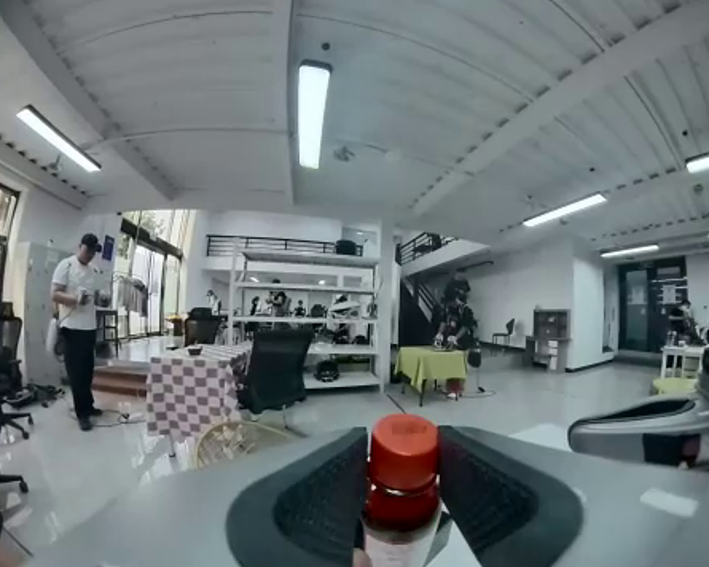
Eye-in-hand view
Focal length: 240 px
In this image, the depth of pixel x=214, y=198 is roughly 358 centimetres.
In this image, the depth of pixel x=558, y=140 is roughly 176 centimetres.
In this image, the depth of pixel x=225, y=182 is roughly 337 centimetres.
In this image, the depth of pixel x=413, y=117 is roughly 203 centimetres.
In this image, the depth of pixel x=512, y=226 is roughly 404 centimetres.
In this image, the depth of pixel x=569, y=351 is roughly 351 centimetres.
